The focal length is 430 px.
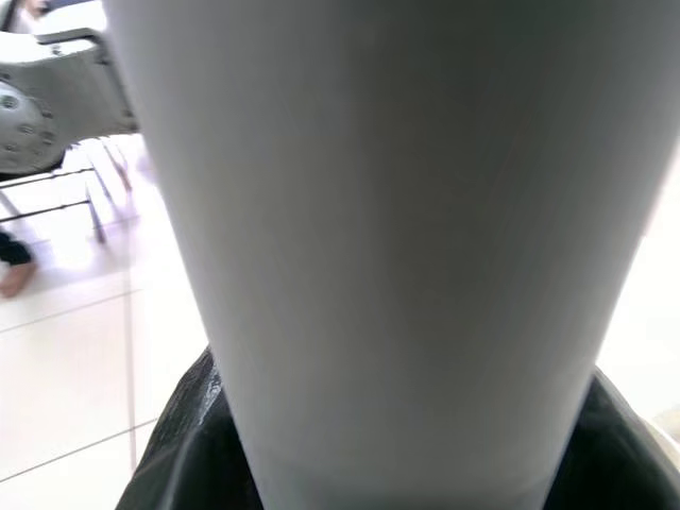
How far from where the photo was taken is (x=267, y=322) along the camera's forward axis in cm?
5.2

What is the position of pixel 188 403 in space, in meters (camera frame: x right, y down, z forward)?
(-0.022, 0.023, 0.063)

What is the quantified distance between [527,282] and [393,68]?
0.087 ft

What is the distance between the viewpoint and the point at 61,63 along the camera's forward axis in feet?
0.658

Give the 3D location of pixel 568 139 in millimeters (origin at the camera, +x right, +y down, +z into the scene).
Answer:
(21, -10, 40)

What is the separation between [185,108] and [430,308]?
0.109ft

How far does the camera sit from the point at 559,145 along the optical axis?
0.040 metres

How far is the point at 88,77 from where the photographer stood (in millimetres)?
210

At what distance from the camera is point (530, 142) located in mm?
39

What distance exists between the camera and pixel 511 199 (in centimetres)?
4.1

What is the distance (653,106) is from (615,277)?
21mm

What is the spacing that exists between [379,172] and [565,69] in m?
0.018

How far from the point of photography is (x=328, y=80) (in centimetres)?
3.8

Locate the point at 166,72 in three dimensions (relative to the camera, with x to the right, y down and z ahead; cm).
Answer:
(-1.7, -1.8, 4.3)

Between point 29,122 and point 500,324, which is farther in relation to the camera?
point 29,122

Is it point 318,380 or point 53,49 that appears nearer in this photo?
point 318,380

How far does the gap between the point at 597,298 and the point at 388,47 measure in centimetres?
3.9

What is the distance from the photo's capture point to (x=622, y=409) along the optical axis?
0.063 m

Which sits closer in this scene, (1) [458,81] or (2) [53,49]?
(1) [458,81]

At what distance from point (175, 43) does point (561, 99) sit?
0.036m

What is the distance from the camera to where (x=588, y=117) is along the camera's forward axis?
0.039m
